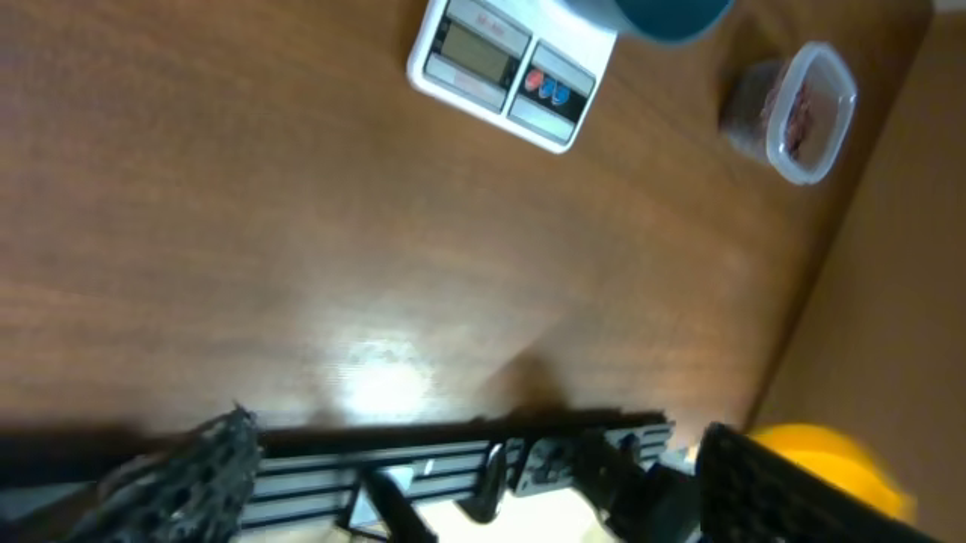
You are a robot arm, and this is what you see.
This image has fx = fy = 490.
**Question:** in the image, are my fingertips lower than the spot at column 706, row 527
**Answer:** No.

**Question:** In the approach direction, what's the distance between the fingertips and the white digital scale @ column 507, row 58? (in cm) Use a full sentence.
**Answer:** Looking down the gripper's axis, the fingertips are behind the white digital scale by 28.8 cm.

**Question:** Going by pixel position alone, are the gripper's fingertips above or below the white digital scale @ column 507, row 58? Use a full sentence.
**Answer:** In the photo, the gripper's fingertips are below the white digital scale @ column 507, row 58.

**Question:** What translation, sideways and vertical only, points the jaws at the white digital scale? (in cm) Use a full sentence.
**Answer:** Lining the jaws up with the white digital scale requires a translation of 1.6 cm to the right and 5.7 cm up.

